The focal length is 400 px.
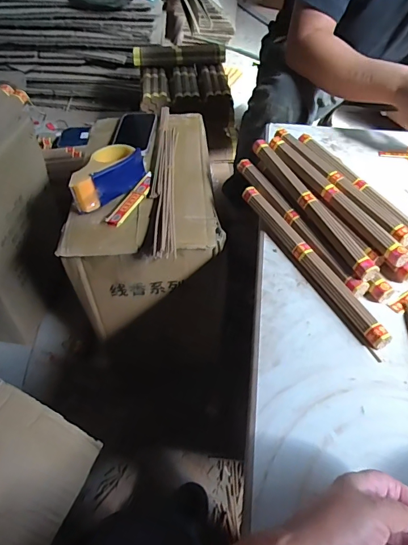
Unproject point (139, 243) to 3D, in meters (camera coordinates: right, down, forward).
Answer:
(-0.106, -0.047, 0.650)

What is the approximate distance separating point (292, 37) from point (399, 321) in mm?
634

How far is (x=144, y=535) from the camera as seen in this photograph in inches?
27.85

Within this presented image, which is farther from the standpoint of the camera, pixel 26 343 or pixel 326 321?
pixel 26 343

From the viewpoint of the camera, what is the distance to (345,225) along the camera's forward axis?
0.565 m

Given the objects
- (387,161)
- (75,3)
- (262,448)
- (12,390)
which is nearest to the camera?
(262,448)

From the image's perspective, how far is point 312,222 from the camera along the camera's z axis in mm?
579

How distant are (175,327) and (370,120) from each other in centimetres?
132.6

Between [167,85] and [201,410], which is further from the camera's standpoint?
[167,85]

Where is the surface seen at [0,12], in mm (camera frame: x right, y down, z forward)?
(-746, -953, 1440)

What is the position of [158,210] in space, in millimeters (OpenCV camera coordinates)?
(-78, -106, 673)

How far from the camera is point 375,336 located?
0.471 m

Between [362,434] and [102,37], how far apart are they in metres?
1.619

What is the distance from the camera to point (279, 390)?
0.449 meters

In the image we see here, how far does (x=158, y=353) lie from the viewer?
897mm

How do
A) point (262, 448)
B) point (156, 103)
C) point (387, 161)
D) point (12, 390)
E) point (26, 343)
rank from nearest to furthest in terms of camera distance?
point (262, 448), point (12, 390), point (387, 161), point (26, 343), point (156, 103)

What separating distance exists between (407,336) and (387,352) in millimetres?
38

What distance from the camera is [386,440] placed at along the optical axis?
1.351 ft

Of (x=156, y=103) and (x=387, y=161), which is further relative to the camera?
(x=156, y=103)

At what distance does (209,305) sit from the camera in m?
0.879

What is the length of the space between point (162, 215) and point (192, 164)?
170mm

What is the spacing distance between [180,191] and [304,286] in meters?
0.300

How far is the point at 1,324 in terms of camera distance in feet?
2.862
